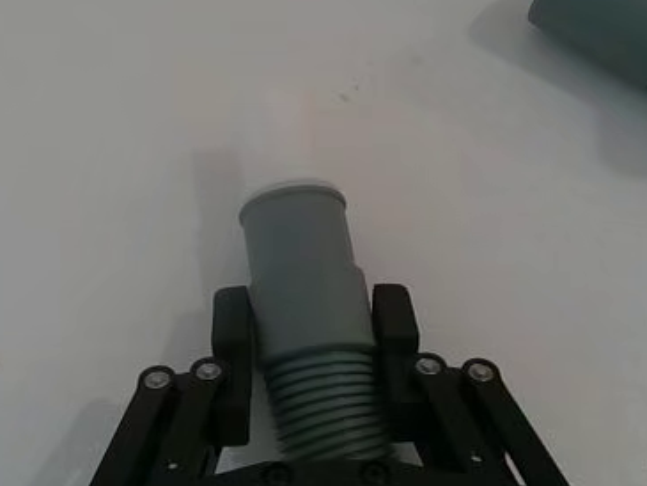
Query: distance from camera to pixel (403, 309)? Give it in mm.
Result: About 141mm
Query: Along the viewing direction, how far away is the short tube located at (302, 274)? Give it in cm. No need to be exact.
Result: About 13cm
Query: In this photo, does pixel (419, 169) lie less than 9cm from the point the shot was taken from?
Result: Nope
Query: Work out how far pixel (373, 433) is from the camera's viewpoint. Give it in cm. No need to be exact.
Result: About 13cm
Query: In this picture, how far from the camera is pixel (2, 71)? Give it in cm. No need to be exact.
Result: About 15cm
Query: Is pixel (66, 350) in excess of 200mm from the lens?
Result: Nope
